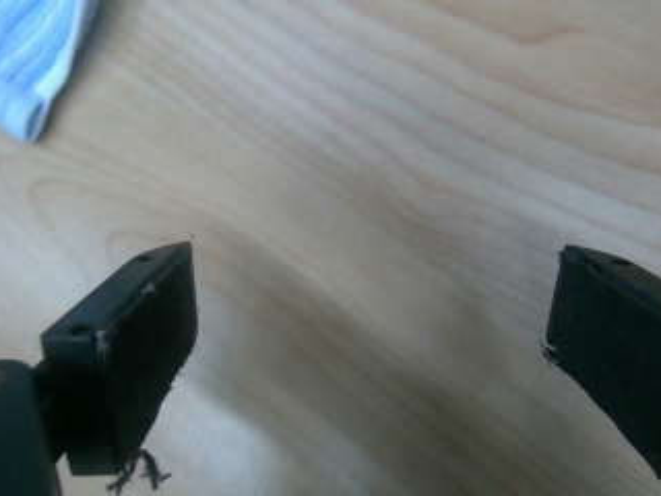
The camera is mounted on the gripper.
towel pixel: (3, 63)
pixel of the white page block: not in view
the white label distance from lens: not visible
